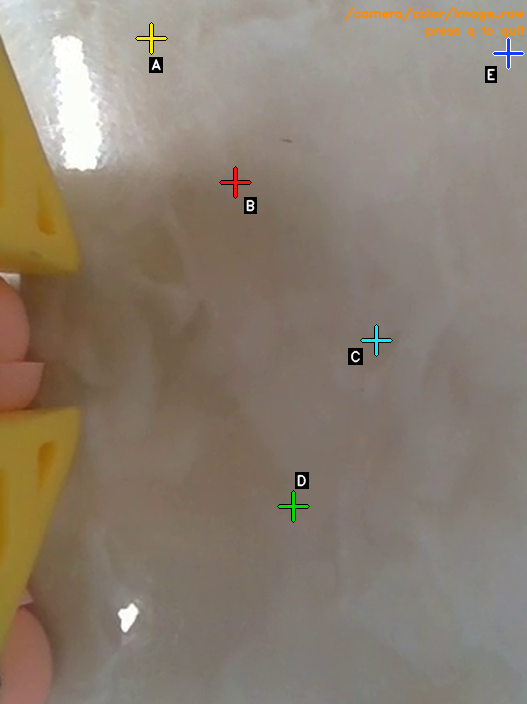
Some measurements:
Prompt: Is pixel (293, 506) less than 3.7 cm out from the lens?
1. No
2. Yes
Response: 1.

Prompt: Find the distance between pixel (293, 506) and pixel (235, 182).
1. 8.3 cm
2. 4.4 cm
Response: 2.

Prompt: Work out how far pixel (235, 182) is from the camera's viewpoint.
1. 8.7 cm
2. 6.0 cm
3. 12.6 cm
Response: 1.

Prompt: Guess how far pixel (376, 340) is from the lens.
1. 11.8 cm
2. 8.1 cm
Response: 2.

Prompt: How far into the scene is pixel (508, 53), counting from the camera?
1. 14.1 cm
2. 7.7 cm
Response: 2.

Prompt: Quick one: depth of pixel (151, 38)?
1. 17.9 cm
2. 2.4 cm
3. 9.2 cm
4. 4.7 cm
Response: 3.

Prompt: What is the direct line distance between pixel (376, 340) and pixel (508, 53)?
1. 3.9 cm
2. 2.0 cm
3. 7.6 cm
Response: 1.

